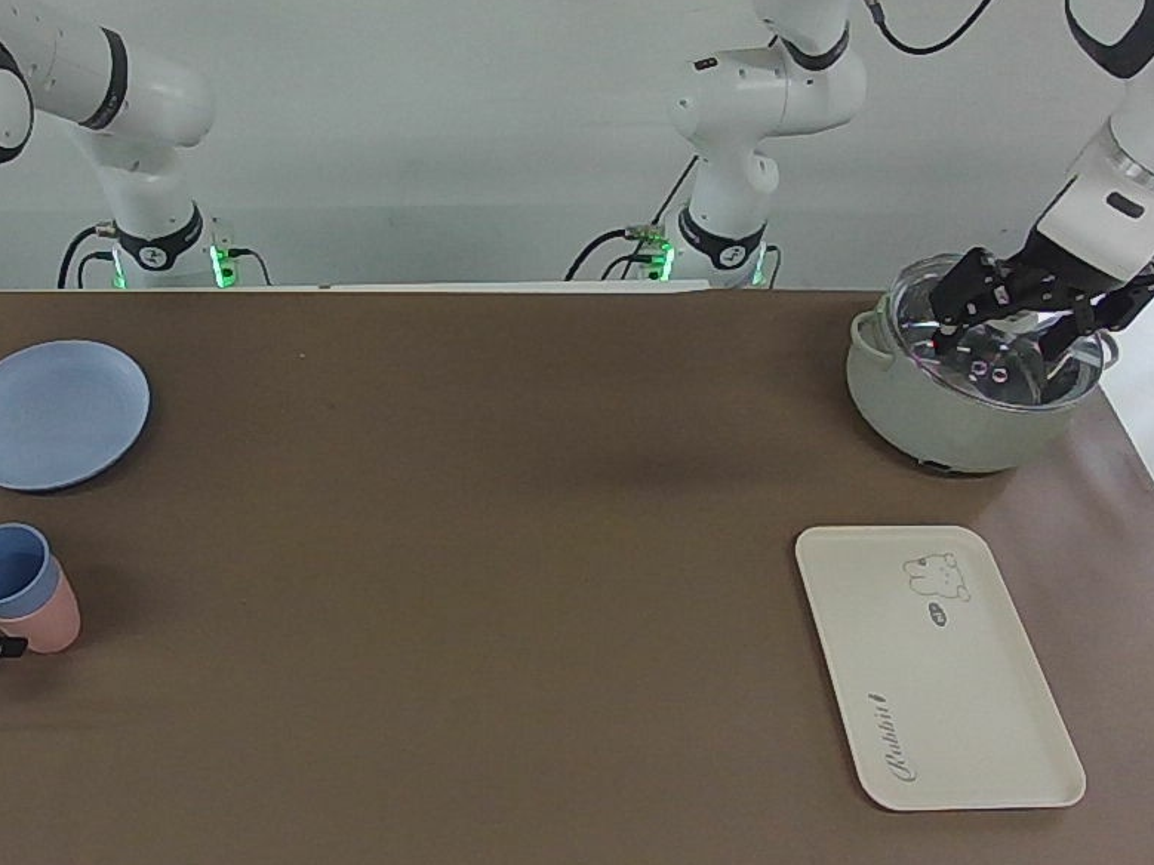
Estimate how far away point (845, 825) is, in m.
0.844
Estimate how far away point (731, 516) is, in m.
1.046
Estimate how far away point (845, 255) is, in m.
2.050
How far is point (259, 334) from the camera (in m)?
1.202
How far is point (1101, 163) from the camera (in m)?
0.573
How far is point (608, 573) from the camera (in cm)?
99.9
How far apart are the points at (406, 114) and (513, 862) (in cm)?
136.8
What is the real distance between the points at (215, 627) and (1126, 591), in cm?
99.2
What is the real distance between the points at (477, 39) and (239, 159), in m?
0.515
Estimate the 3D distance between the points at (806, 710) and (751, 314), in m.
0.553
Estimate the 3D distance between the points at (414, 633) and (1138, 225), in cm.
68.5
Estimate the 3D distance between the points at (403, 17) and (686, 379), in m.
0.861
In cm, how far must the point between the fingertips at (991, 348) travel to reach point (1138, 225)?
21.1
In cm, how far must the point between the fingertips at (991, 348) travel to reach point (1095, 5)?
27.3
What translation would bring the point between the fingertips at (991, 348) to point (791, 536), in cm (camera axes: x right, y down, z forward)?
-6.7, 17.7, 26.4
